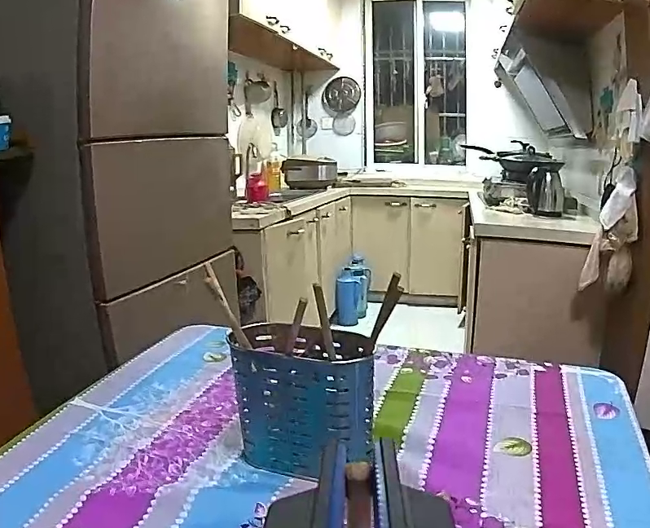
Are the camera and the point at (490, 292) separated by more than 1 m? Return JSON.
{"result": true}
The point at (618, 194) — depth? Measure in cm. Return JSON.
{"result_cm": 139.2}
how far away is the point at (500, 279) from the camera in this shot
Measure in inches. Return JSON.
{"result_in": 68.0}
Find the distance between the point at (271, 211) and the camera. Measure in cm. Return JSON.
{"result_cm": 207.0}
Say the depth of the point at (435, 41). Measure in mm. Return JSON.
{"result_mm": 3450}
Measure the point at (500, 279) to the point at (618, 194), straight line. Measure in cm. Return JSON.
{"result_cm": 53.6}
